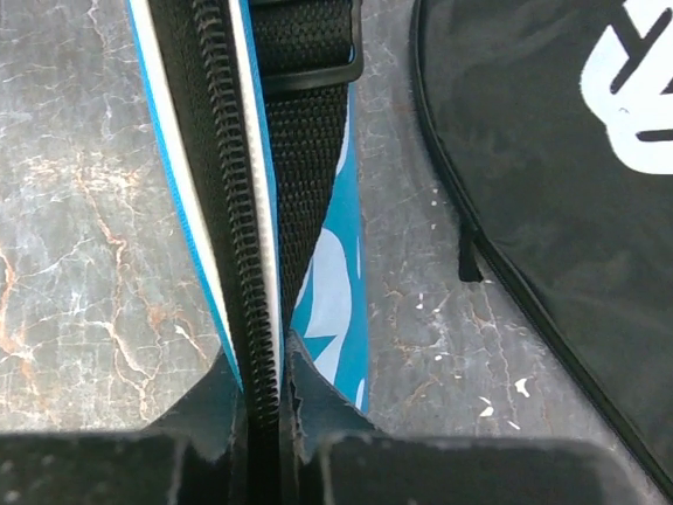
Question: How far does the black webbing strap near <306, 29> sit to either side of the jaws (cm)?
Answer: 0.8 centimeters right

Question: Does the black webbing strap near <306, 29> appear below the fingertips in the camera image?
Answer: no

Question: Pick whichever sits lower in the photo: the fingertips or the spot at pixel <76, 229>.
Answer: the fingertips

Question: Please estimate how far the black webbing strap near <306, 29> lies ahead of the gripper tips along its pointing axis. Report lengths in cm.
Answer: approx. 1.2 centimeters

